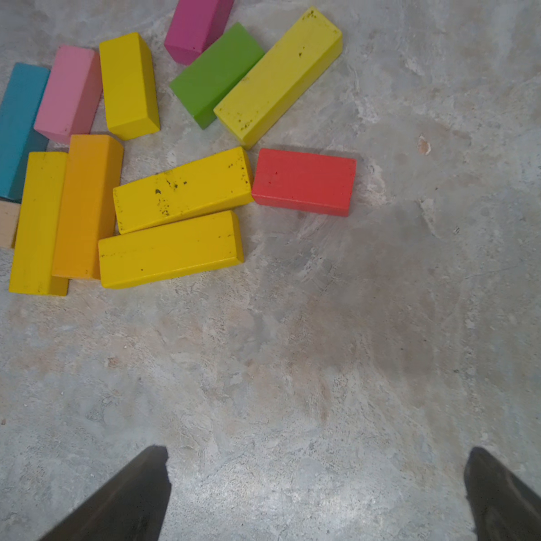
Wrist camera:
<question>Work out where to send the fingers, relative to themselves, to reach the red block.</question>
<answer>left 0.7 centimetres, up 5.8 centimetres and forward 12.9 centimetres</answer>
